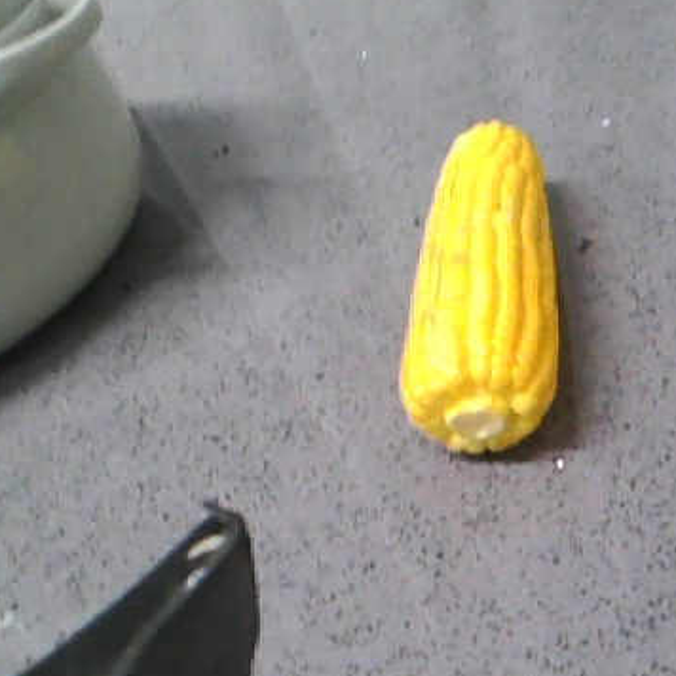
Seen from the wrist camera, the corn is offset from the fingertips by 0.006 m right.
